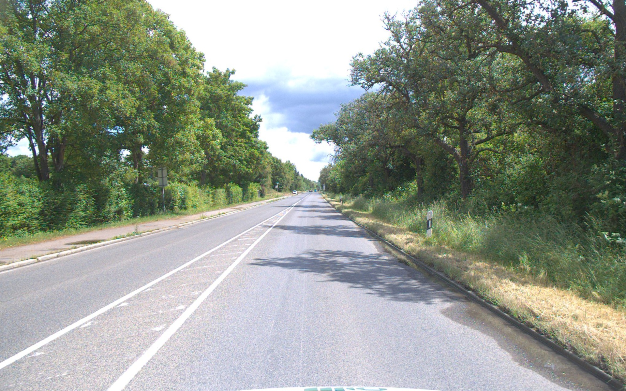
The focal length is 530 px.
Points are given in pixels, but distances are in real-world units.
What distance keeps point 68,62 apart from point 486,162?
61.5 feet

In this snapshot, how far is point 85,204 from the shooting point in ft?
76.3

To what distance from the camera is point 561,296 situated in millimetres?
7299

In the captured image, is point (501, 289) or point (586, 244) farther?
point (586, 244)

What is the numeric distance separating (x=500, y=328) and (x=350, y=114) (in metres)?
49.0

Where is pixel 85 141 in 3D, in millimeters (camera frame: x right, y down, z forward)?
(-10283, -2158, 23307)

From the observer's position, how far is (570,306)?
6068mm

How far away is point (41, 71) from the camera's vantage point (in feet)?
62.3

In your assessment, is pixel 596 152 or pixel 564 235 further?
pixel 596 152

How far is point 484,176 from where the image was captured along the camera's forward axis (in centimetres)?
2319

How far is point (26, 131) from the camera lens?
933 inches

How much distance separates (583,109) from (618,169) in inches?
60.2

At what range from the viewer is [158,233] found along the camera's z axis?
22.1m

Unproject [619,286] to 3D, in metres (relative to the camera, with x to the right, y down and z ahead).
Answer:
(4.59, 1.36, 8.01)

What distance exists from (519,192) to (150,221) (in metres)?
19.8

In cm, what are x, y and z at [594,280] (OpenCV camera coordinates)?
(439, 134, 837)

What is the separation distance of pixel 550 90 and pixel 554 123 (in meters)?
0.70

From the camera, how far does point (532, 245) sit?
438 inches

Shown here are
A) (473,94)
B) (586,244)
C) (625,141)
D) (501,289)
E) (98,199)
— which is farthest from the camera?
(98,199)

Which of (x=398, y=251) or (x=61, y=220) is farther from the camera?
(x=61, y=220)

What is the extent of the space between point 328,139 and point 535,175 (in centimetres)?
3827

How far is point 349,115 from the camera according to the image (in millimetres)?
54124

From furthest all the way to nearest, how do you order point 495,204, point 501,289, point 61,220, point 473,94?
point 61,220 > point 495,204 > point 473,94 > point 501,289
